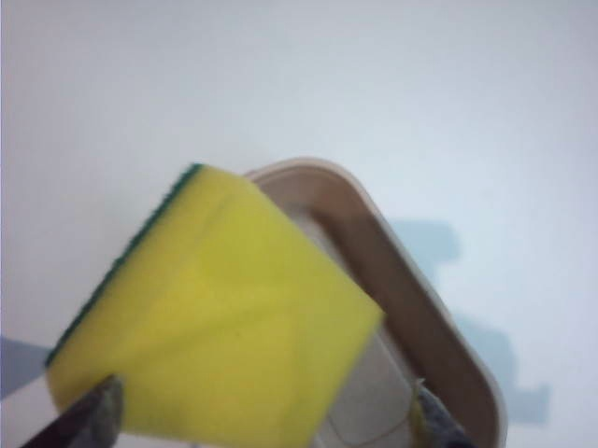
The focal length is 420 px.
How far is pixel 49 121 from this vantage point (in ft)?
1.11

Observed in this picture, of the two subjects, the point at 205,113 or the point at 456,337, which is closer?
the point at 456,337

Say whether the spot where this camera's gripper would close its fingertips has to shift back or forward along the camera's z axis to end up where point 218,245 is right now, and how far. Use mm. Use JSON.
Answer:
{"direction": "forward", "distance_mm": 25}

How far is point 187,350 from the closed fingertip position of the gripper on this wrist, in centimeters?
3.1

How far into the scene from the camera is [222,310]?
0.12 metres

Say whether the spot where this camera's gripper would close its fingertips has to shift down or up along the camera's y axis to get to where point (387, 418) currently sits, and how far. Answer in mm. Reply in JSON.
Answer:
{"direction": "down", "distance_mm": 73}

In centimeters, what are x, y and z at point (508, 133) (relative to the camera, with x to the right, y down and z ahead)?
(13.2, -5.8, 27.7)

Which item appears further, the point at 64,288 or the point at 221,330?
the point at 64,288

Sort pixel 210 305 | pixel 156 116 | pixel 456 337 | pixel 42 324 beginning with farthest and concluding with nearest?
pixel 156 116, pixel 42 324, pixel 456 337, pixel 210 305

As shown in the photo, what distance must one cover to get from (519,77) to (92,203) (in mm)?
311

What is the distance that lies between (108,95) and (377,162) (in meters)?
0.22

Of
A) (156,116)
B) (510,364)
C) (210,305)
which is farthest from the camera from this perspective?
(156,116)

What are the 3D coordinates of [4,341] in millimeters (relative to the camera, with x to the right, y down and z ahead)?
(-206, 81, 291)

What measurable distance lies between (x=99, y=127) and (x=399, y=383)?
0.28m

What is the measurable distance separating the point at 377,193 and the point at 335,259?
2.05 inches

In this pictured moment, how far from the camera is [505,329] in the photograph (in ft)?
0.80

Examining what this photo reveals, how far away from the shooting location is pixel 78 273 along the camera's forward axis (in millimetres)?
297

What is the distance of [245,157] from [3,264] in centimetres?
19.2

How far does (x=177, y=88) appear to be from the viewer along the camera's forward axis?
0.33 metres

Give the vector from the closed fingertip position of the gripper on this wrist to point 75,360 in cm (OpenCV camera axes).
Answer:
(-4.7, -0.3, 0.9)

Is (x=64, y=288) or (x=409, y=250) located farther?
(x=64, y=288)

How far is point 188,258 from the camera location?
115 millimetres

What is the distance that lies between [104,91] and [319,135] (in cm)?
17.9

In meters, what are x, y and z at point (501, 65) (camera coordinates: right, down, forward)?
(0.134, -0.107, 0.291)

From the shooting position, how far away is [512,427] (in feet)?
0.76

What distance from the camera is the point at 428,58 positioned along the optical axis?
0.990 feet

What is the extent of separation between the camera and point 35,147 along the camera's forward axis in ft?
1.09
